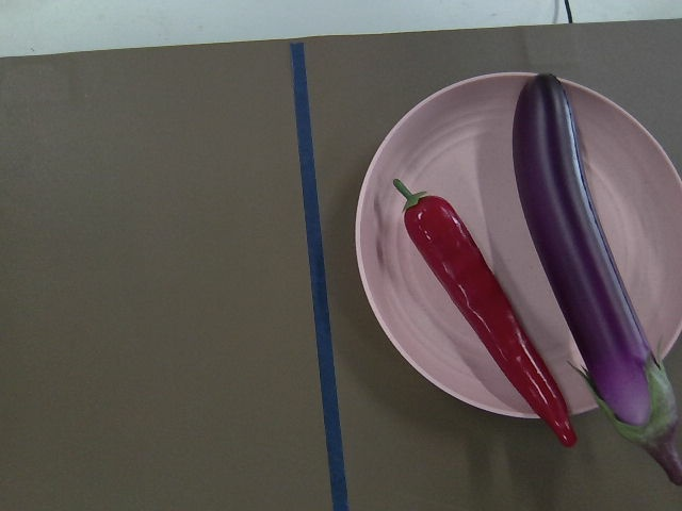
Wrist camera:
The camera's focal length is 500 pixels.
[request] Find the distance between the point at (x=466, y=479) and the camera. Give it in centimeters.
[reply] 32.4 centimeters
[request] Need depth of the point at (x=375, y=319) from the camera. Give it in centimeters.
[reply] 33.5 centimeters
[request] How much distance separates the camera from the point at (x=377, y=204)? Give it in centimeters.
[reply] 32.9 centimeters
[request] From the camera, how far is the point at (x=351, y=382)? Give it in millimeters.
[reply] 327 millimeters
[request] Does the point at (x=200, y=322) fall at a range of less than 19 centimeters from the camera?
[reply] No
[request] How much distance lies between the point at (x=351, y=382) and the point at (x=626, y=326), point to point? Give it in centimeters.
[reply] 16.9 centimeters
